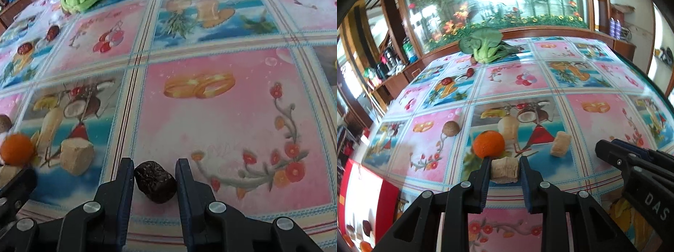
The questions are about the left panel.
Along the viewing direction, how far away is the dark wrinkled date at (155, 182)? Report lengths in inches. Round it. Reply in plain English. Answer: Seen from the camera, the dark wrinkled date at (155, 182) lies at a depth of 4 in.
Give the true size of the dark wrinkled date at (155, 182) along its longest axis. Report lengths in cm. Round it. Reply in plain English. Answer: The object referred to as the dark wrinkled date at (155, 182) is roughly 3 cm long.
